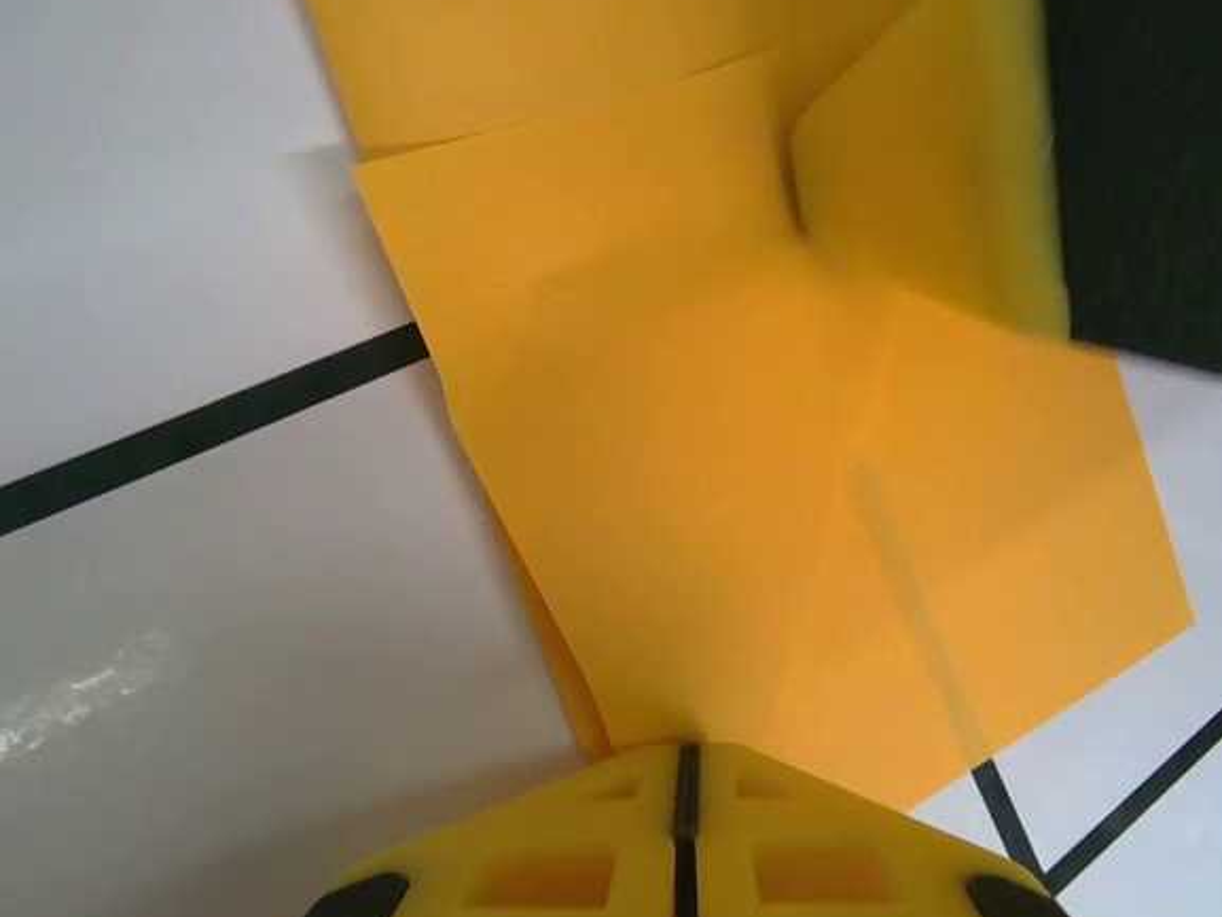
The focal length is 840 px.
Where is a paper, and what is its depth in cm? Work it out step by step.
Pixel: (835, 526)
Edges: (638, 95), (967, 768)
Span in pixels = √((967 - 638)² + (768 - 95)²) = 749 px
True span ≈ 9.5 cm
Distance from the camera = focal length · true span / span in pixels = 840 · 9.5 / 749 = 10.7 cm
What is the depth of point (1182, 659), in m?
0.128
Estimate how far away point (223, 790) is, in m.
0.078
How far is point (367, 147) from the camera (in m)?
0.086
